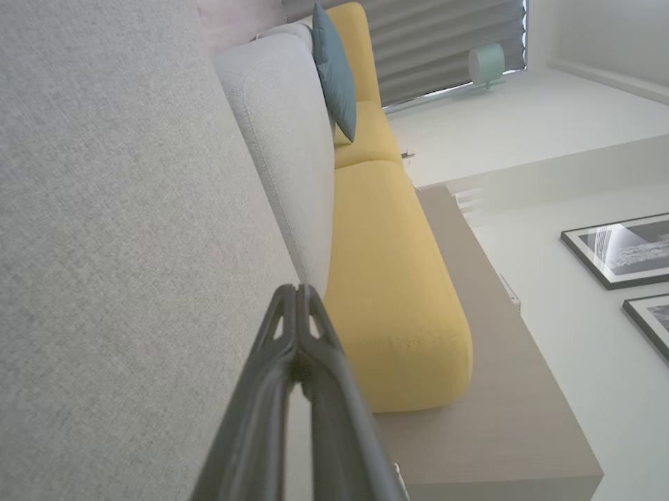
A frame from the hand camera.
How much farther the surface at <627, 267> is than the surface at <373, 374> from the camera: 0.7 m.
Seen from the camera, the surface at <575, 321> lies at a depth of 1.4 m.
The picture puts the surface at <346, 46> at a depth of 2.6 m.
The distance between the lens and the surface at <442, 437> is 0.9 m.
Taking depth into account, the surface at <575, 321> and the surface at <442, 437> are 0.9 m apart.
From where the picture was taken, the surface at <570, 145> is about 2.0 m away.
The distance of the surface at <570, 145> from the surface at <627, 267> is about 0.8 m.
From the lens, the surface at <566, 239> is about 1.8 m away.
